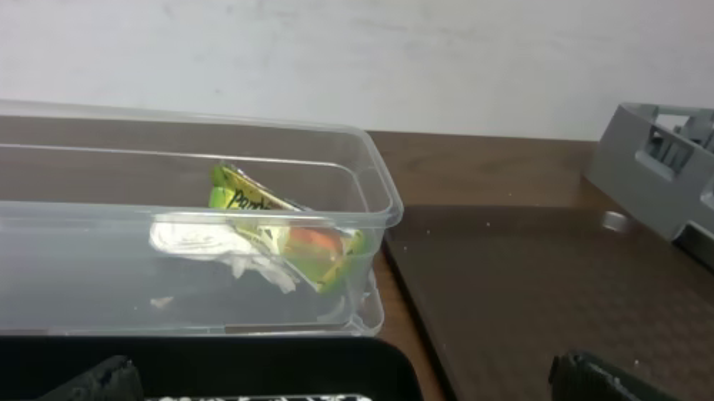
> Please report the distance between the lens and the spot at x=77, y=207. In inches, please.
Its depth is about 9.0 inches.
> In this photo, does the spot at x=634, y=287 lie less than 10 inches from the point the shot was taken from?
No.
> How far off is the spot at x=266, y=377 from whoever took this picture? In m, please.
I'd say 0.260 metres.
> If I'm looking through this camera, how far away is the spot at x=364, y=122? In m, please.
Close to 0.633 metres.
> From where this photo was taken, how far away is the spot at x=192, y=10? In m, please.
0.512 metres.
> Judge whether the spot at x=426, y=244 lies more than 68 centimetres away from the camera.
No.
